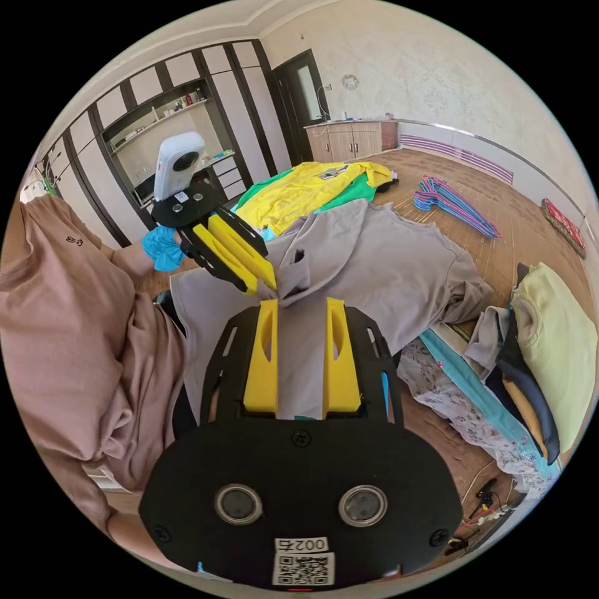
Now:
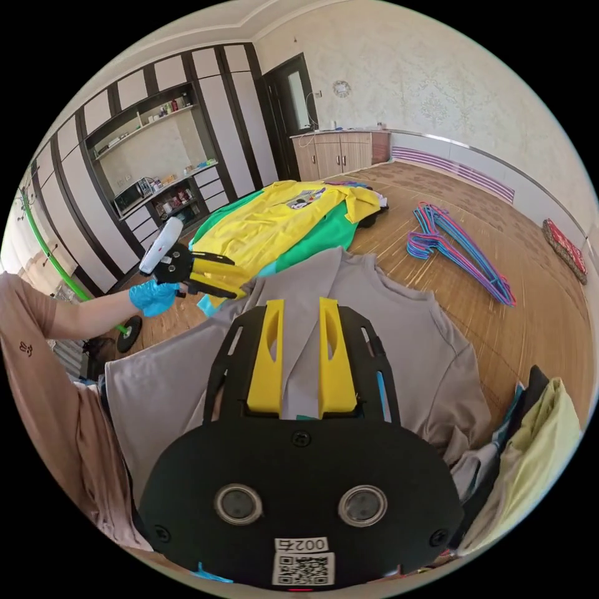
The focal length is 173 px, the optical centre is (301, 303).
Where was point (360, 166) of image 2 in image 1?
[372, 152]
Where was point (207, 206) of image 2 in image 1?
[225, 193]
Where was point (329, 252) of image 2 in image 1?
[359, 200]
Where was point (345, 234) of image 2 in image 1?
[368, 194]
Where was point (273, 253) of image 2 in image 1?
[317, 204]
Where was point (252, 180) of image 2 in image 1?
[267, 168]
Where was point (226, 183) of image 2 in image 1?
[243, 172]
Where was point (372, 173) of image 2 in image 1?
[383, 157]
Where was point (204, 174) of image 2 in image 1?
[222, 164]
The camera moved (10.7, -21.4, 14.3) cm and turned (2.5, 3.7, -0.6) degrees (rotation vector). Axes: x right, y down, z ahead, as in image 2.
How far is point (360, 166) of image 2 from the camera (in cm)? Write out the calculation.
In image 1: (372, 152)
Lens distortion: too large to triangulate
Depth by eye ~ 152.0 cm
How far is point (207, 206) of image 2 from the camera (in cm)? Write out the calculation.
In image 1: (225, 193)
Lens distortion: too large to triangulate
Depth by eye ~ 260.6 cm
